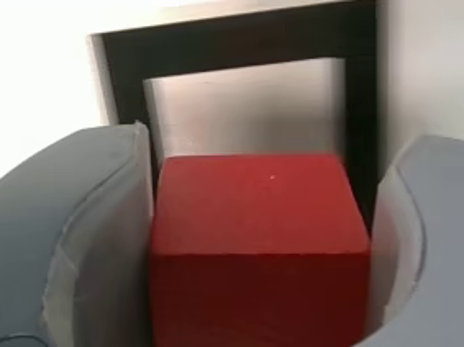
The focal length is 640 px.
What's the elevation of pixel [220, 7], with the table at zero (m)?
0.000 m.
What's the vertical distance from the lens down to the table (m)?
0.214 m.
